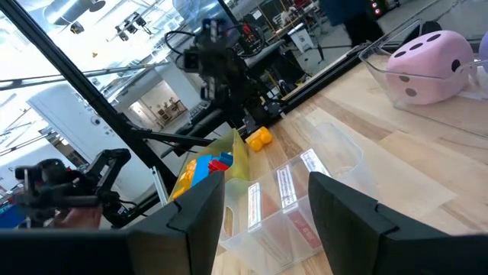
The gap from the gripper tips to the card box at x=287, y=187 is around 0.20m.
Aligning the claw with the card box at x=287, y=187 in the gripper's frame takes 0.04m right and 0.11m down.
